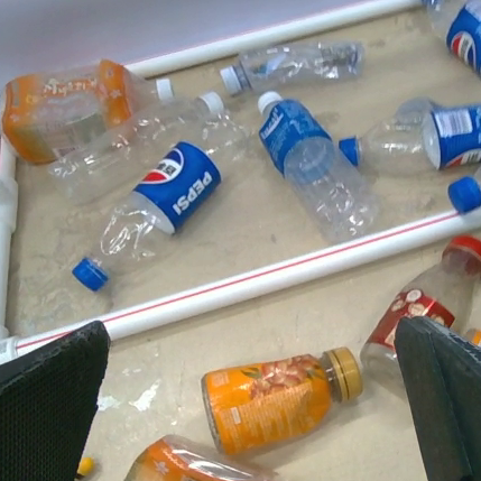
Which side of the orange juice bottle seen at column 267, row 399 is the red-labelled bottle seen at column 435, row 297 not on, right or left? left
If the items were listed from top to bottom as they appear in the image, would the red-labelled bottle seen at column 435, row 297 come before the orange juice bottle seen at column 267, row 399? yes
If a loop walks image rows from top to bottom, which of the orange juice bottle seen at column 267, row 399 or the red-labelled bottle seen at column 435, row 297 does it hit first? the red-labelled bottle
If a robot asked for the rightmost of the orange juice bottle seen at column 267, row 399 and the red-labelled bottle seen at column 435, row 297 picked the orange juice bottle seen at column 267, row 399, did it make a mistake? yes
